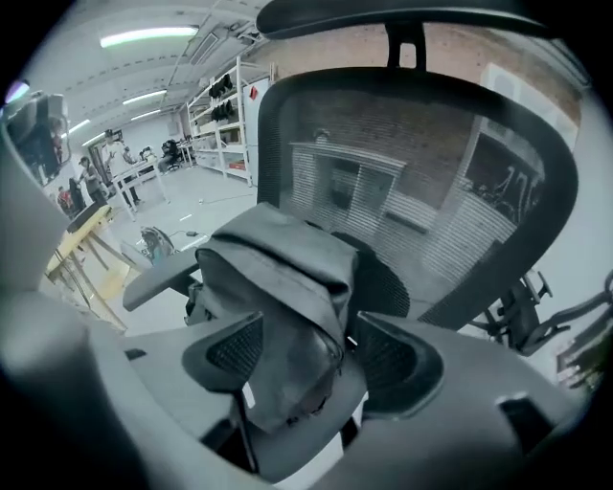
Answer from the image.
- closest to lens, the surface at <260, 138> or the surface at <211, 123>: The surface at <260, 138>.
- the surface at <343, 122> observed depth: 0.18 m.
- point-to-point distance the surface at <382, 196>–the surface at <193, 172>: 4.59 m.
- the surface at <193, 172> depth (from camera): 3.05 m.
